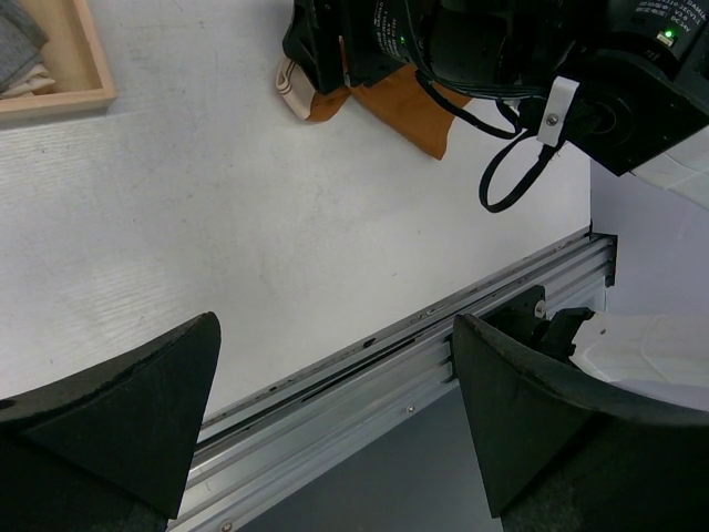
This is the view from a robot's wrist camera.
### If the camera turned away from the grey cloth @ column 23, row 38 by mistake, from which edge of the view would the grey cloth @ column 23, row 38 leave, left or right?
left

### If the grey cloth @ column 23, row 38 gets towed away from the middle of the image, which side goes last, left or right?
right

